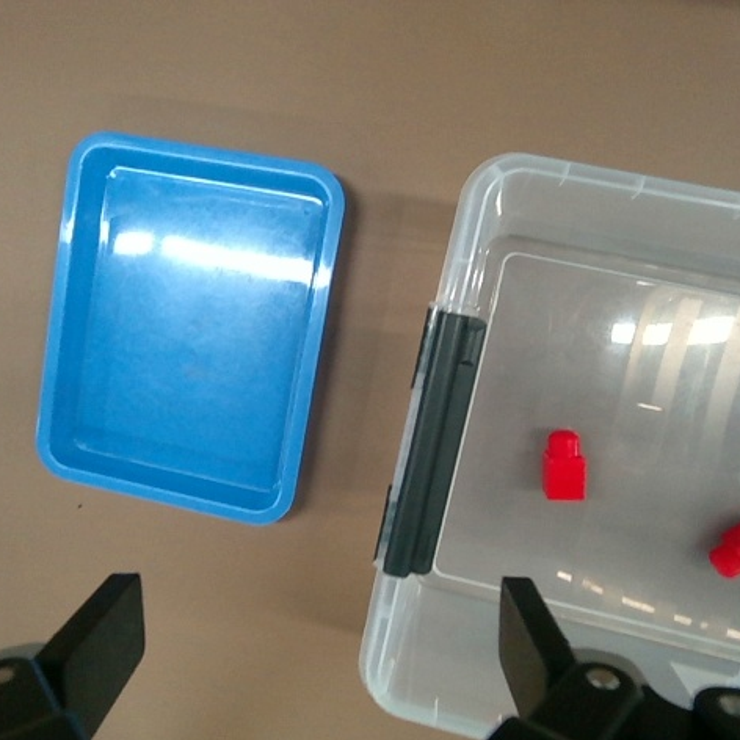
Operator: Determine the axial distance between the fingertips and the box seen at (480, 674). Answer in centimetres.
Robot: Approx. 27.3 cm.
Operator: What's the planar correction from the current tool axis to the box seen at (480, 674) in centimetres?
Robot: 10.0 cm right and 18.0 cm down.
